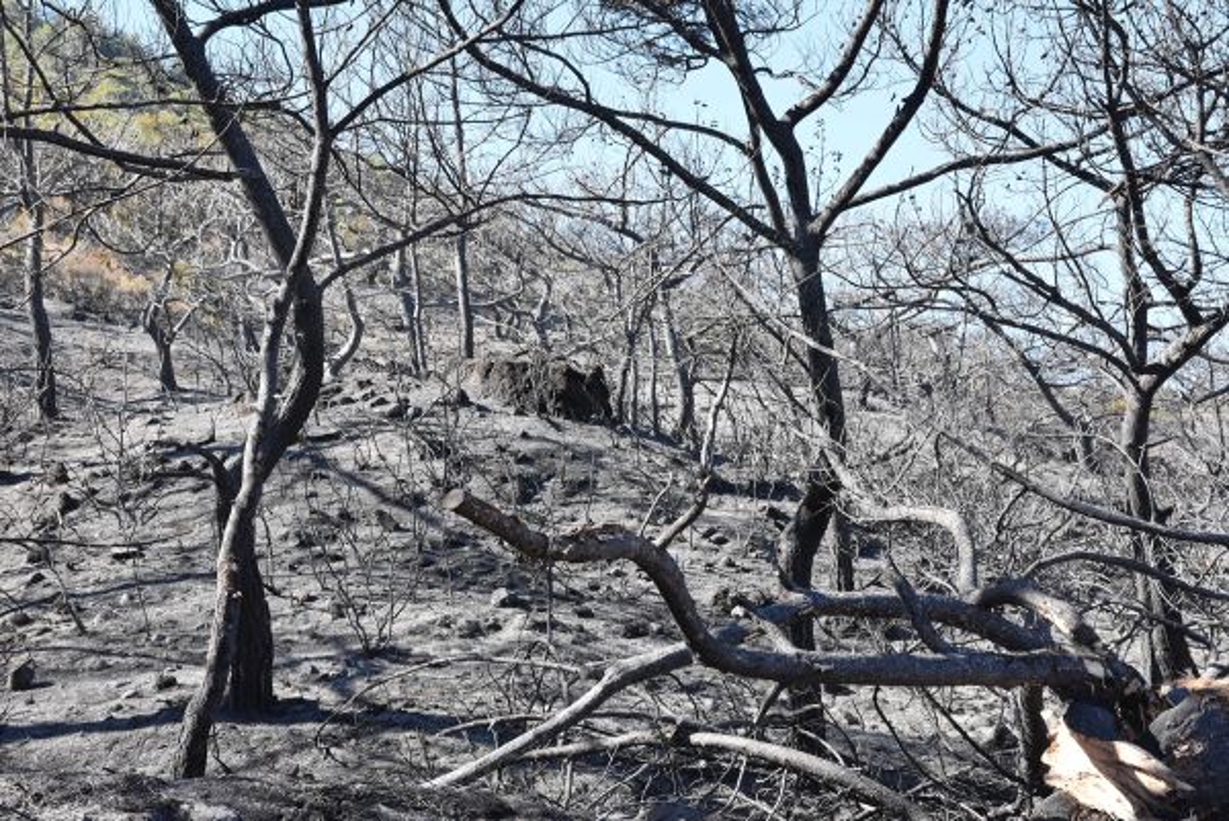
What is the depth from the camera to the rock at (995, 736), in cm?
687.1
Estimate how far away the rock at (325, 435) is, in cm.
1358.6
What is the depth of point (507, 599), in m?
9.805
